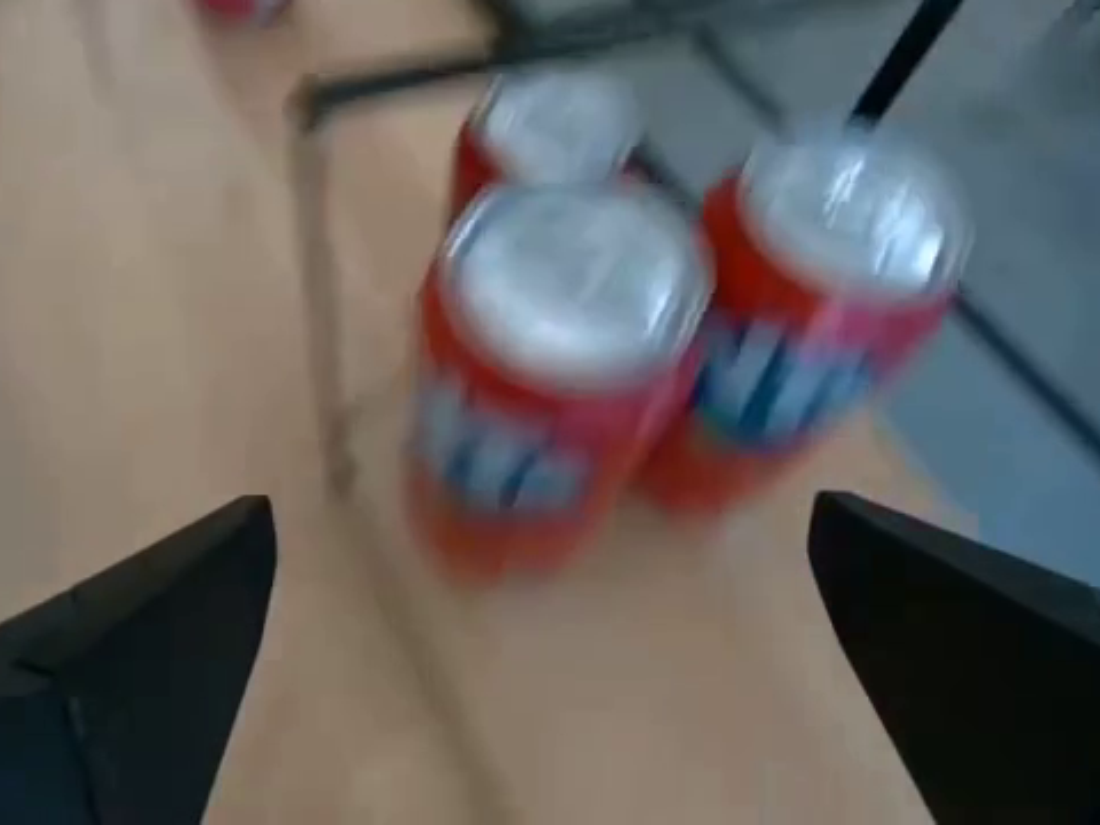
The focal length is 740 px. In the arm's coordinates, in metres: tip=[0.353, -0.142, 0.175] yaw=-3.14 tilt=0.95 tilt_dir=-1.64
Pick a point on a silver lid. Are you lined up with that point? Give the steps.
Silver lid: pixel (580, 287)
Going straight down, the gripper lands at: (442, 741)
Error right in the picture ≈ 0.014 m
Error up in the picture ≈ 0.057 m
Picture right, in the arm's axes = (cos(yaw), sin(yaw)) = (cos(-3.14), sin(-3.14)) = (-1.000, -0.002)
Picture up, in the arm's axes = (-sin(yaw), cos(yaw)) = (0.002, -1.000)
Move = error right × picture right + error up × picture up = 0.014 × (-1.000, -0.002) + 0.057 × (0.002, -1.000) = (-0.014, -0.057) m
Goal = tip + move = (0.353, -0.142) + (-0.014, -0.057) = (0.339, -0.199) m
Length of the move = √((-0.014)² + (-0.057)²) = 0.059 m
Lined up (within 0.02 m)? 0.059 ≥ 0.02, so no
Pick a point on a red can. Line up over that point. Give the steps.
Red can: pixel (553, 127)
Going straight down, the gripper lands at: (442, 741)
Error right in the picture ≈ 0.022 m
Error up in the picture ≈ 0.162 m
Picture right, in the arm's axes = (cos(yaw), sin(yaw)) = (cos(-3.14), sin(-3.14)) = (-1.000, -0.002)
Picture up, in the arm's axes = (-sin(yaw), cos(yaw)) = (0.002, -1.000)
Move = error right × picture right + error up × picture up = 0.022 × (-1.000, -0.002) + 0.162 × (0.002, -1.000) = (-0.022, -0.162) m
Goal = tip + move = (0.353, -0.142) + (-0.022, -0.162) = (0.331, -0.304) m
Length of the move = √((-0.022)² + (-0.162)²) = 0.163 m
Lined up to begin with (within 0.02 m)? 0.163 ≥ 0.02, so no
